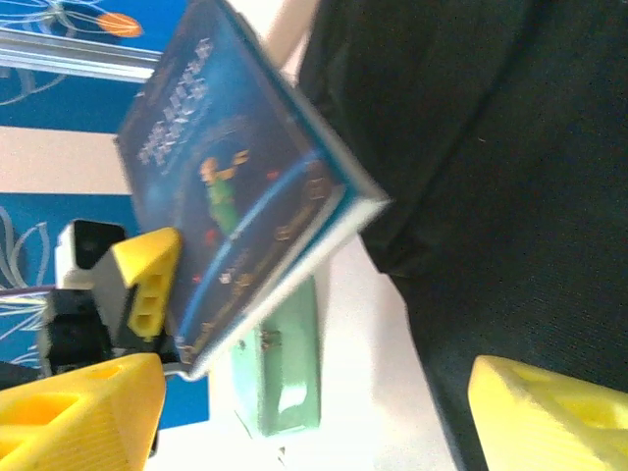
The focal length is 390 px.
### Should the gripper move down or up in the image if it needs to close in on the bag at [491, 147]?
up

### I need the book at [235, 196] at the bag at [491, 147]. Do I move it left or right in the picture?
right

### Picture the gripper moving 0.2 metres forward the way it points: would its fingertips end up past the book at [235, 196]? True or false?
true

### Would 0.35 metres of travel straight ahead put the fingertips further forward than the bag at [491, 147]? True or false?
true

